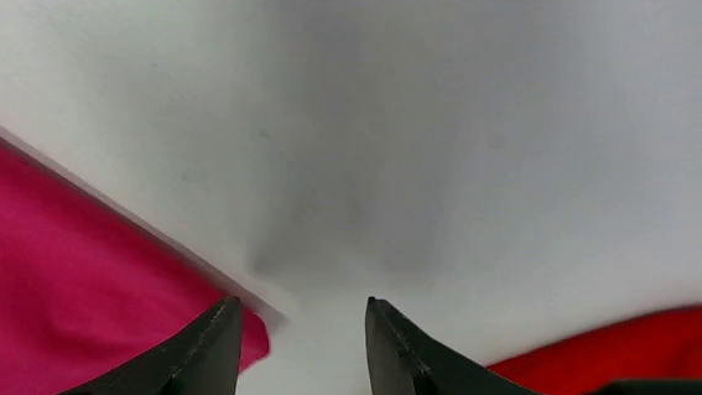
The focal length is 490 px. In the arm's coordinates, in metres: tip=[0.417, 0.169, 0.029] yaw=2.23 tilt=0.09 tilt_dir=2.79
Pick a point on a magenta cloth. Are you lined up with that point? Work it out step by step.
Magenta cloth: pixel (40, 290)
Going straight down, the gripper lands at: (298, 262)
Offset right in the picture ~ -0.083 m
Offset up in the picture ~ -0.001 m
Picture right, in the arm's axes = (cos(yaw), sin(yaw)) = (cos(2.23), sin(2.23)) = (-0.612, 0.790)
Picture up, in the arm's axes = (-sin(yaw), cos(yaw)) = (-0.790, -0.612)
Move = offset right * picture right + offset up * picture up = -0.083 * (-0.612, 0.790) + (-0.001) * (-0.790, -0.612) = (0.052, -0.065) m
Target = tip + move = (0.417, 0.169) + (0.052, -0.065) = (0.469, 0.104) m
Distance to move = sqrt(0.052**2 + (-0.065)**2) = 0.083 m
Lined up (within 0.02 m)? 0.083 >= 0.02, so no
